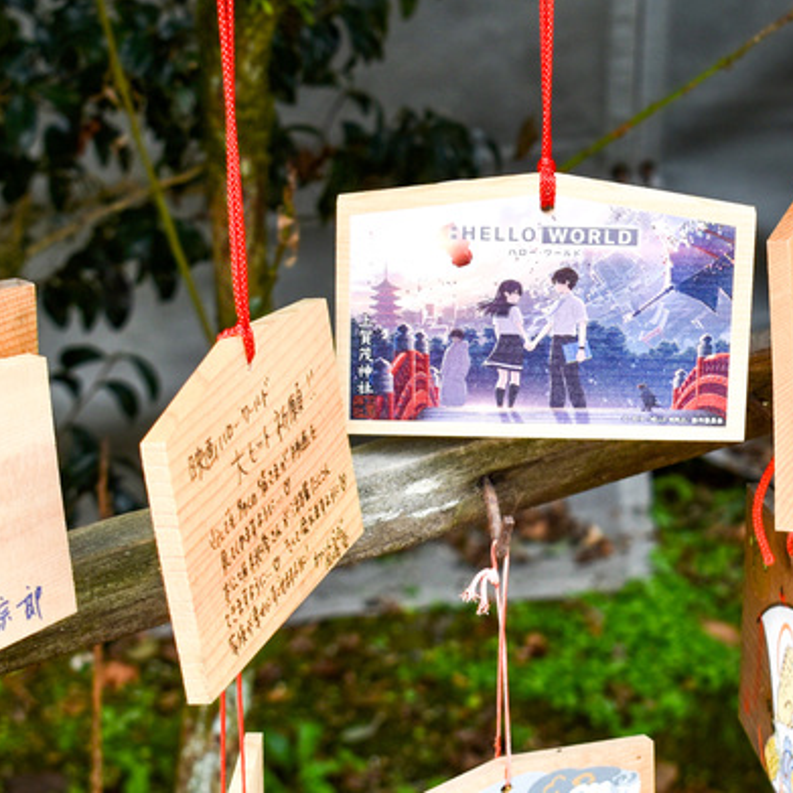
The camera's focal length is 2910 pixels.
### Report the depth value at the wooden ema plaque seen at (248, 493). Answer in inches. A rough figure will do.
about 39in

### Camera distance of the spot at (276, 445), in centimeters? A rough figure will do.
about 101cm

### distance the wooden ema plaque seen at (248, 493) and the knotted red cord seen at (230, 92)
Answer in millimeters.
about 137mm

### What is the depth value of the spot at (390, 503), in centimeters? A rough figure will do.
about 114cm

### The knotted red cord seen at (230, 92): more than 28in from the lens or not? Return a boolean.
true

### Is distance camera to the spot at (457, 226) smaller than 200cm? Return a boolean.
true

